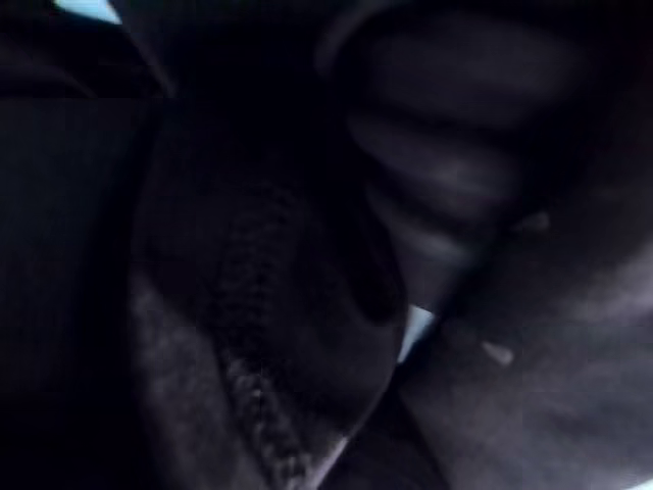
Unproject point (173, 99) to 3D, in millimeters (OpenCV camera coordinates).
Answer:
(-36, -35, 70)

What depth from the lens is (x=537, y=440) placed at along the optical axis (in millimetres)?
60

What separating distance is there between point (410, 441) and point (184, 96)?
0.10 m

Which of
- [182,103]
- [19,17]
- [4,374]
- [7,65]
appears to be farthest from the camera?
[19,17]

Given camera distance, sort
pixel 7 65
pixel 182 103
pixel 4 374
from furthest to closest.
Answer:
pixel 7 65 → pixel 182 103 → pixel 4 374

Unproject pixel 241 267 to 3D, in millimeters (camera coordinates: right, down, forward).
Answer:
(-17, 3, 58)

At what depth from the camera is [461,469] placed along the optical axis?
6.5 cm

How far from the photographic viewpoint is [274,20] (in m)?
0.07

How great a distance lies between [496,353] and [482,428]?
0.02m

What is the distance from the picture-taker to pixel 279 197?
6.3 centimetres

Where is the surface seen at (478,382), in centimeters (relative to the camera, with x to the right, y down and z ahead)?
(3.0, 2.6, 6.3)

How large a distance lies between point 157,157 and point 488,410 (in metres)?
0.09

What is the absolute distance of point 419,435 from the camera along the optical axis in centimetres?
7.2

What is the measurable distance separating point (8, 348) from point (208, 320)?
0.03 metres

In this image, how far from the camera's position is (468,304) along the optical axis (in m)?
0.06

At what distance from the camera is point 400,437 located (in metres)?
0.07

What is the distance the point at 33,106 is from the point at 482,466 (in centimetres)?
11.7

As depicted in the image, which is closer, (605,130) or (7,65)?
(605,130)

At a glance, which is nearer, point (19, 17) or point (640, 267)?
point (640, 267)

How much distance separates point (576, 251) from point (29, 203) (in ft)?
0.35

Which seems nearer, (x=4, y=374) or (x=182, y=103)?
(x=4, y=374)

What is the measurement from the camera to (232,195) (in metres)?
0.06

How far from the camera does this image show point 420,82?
57 millimetres
